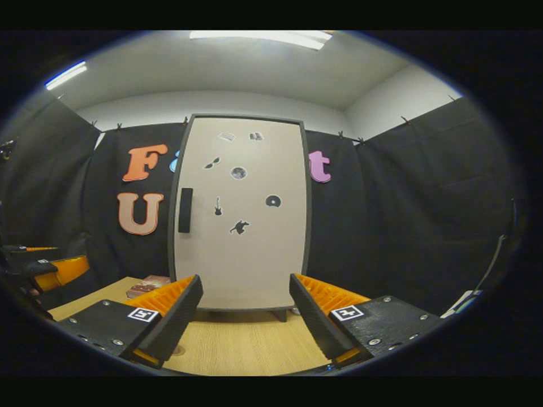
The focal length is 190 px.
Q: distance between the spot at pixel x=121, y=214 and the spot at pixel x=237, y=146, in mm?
804 mm
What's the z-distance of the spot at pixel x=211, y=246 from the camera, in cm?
42.2 cm
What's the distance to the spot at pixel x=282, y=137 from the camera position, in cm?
54.8 cm
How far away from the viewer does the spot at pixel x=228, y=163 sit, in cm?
48.1 cm
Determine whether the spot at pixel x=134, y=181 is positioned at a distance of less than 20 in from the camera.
no
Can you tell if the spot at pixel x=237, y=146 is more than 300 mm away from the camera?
yes
